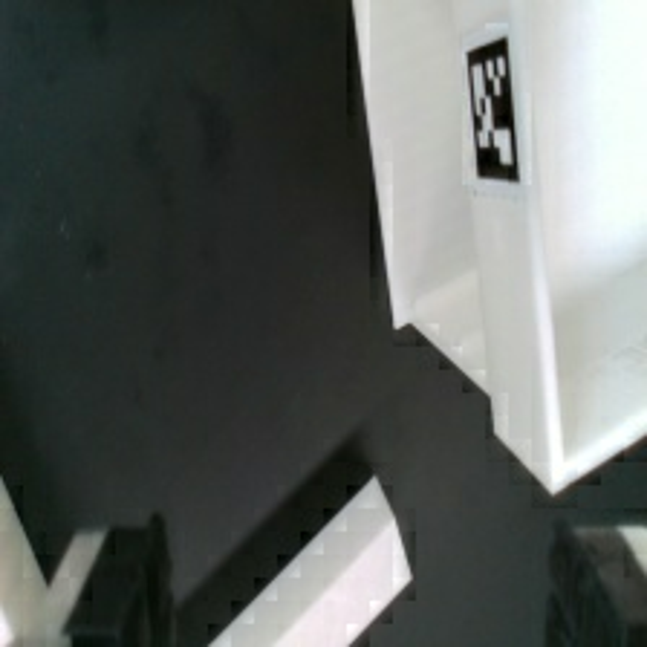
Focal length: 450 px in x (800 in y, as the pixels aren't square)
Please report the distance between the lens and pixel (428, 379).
24.6 centimeters
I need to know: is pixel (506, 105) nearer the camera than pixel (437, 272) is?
yes
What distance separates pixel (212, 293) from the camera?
21.8 centimeters
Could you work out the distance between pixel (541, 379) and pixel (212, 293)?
15.0 centimeters
